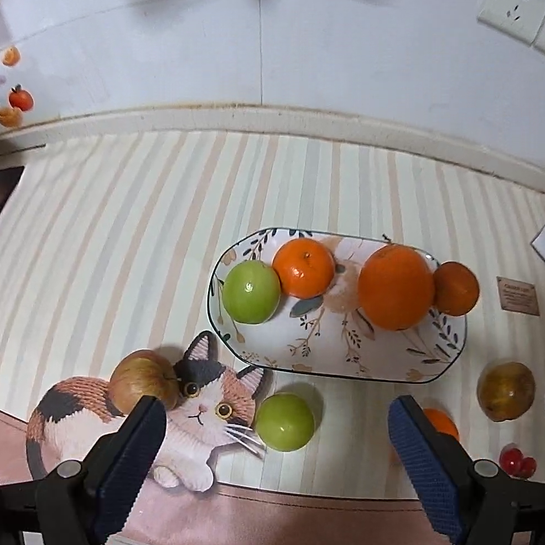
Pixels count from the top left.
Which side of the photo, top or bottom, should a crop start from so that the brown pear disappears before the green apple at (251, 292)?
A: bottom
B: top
A
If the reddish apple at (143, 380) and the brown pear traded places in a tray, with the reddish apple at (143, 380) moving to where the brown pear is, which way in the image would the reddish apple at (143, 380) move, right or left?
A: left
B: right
B
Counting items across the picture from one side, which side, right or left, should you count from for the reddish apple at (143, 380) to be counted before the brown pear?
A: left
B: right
A
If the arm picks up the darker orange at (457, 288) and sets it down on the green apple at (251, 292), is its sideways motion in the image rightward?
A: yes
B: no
B
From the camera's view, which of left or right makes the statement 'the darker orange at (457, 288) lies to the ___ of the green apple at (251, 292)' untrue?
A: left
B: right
A
